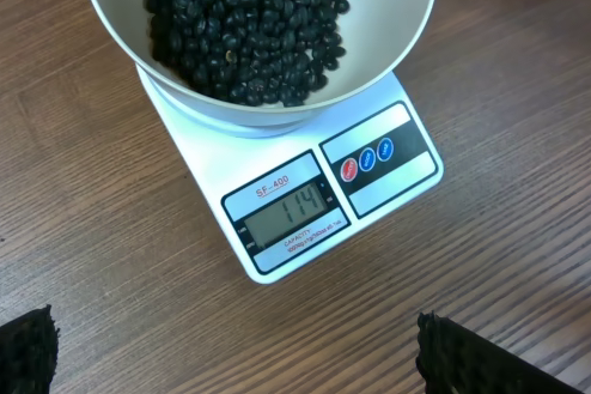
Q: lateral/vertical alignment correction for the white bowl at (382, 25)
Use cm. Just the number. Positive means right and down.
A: (+7.5, -6.3)
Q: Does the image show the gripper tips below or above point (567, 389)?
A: above
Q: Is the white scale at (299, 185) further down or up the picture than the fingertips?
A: up
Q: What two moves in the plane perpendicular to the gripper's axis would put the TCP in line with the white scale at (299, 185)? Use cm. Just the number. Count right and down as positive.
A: (+3.4, +3.0)
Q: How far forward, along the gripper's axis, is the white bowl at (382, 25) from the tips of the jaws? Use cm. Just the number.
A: 16.4
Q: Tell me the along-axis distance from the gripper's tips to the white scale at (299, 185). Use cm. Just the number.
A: 15.5
